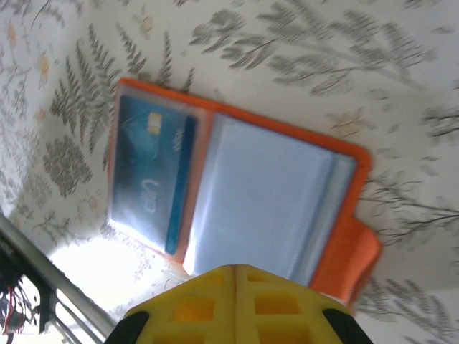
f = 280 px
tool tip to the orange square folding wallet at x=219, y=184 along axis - 0.059 m
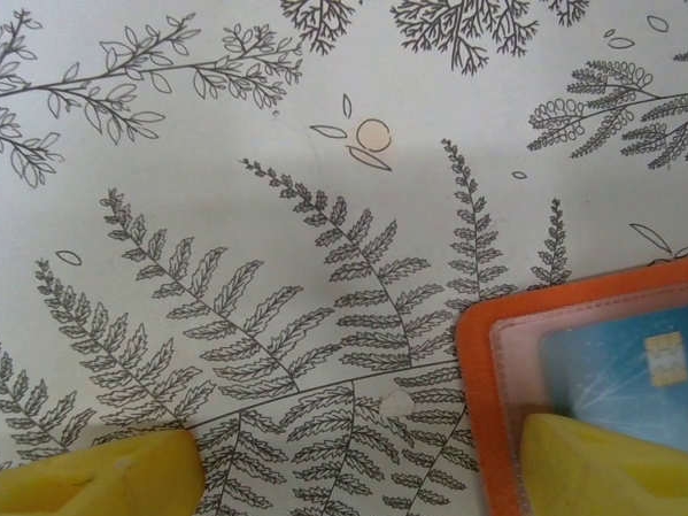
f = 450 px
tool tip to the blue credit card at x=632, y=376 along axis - 0.009 m
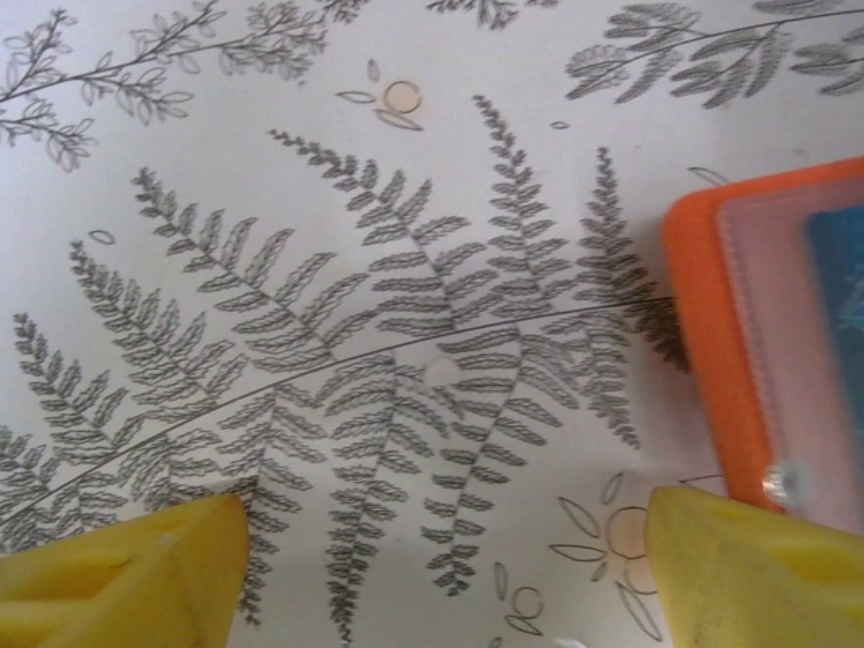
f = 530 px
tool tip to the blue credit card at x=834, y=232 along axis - 0.019 m
